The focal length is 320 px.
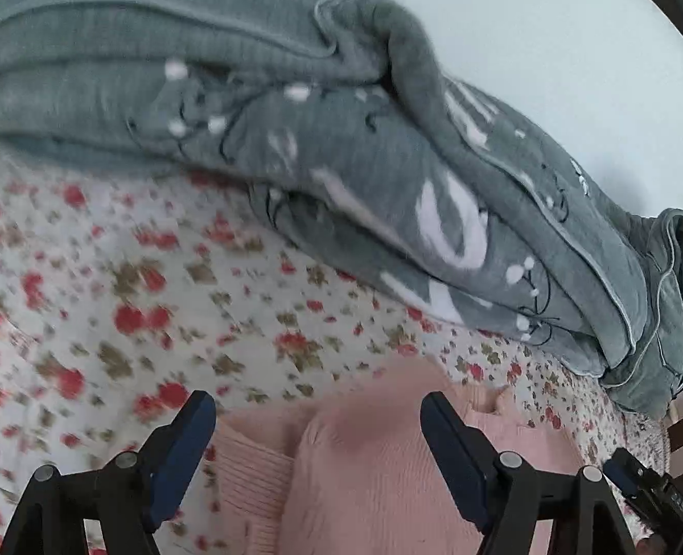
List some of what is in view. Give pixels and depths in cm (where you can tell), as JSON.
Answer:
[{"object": "doubled pink knit garment", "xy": [375, 511]}, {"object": "floral bedsheet", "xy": [82, 283], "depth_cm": 17.1}]

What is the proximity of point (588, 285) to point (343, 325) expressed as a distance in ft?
0.99

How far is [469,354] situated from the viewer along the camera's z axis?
0.30m

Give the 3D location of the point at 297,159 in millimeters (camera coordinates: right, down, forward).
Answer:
(-32, -89, 226)

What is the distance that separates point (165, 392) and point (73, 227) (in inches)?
6.71

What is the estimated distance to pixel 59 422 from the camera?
0.11m

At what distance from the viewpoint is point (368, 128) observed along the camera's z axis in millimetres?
225

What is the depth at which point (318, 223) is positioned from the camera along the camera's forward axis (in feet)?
0.93

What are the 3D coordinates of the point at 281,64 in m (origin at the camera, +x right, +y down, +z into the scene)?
(-0.044, -0.176, 0.213)

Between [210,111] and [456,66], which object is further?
[456,66]

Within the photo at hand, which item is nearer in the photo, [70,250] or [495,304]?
[70,250]

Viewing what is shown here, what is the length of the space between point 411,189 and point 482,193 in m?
0.08

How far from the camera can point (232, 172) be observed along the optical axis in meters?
0.25

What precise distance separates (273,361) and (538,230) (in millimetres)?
285

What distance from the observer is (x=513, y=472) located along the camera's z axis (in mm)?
61

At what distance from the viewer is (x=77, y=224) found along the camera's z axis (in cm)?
19.8

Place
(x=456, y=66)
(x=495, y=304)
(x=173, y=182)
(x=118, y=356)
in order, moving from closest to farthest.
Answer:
1. (x=118, y=356)
2. (x=173, y=182)
3. (x=495, y=304)
4. (x=456, y=66)

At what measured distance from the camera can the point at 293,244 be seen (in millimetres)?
289
